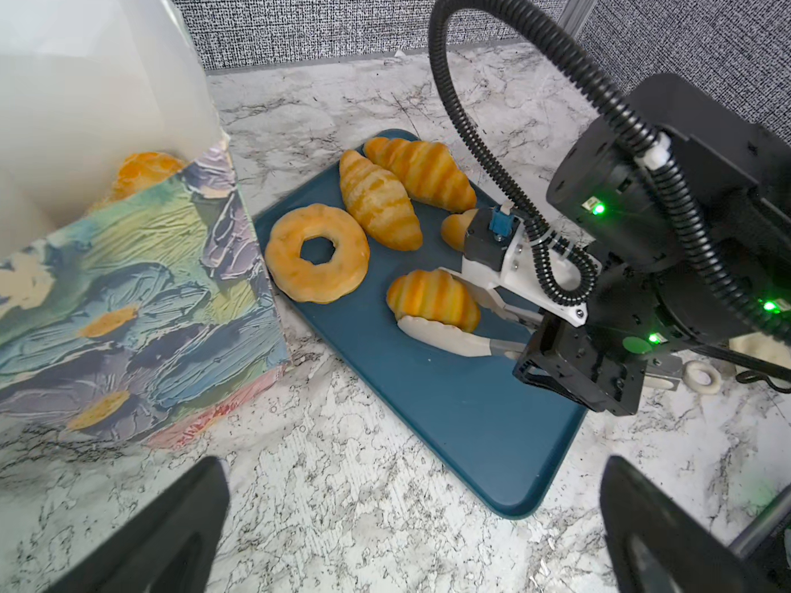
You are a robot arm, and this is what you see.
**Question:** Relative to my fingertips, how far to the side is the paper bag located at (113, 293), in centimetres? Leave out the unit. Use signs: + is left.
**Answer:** 10.5

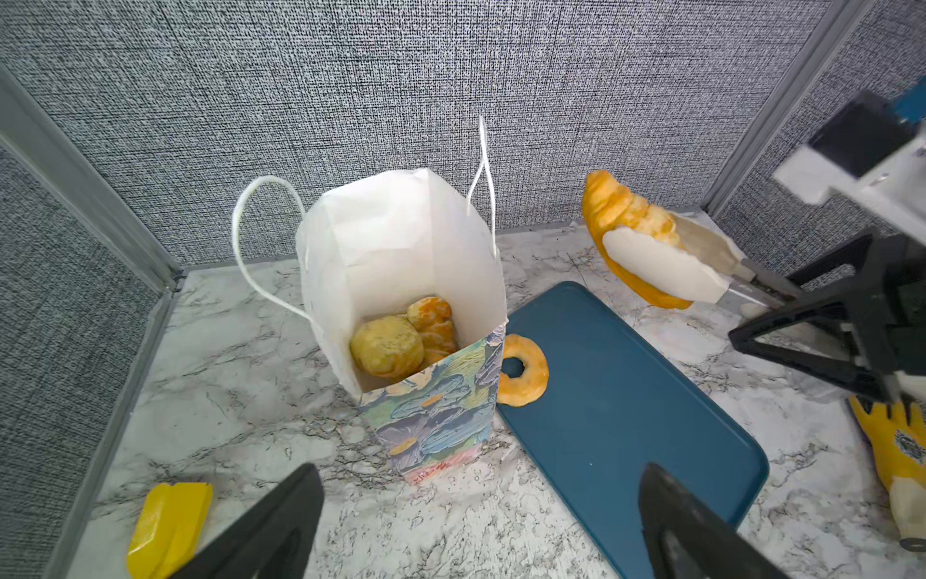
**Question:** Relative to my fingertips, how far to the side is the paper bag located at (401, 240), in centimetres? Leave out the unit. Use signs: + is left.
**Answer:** 8.7

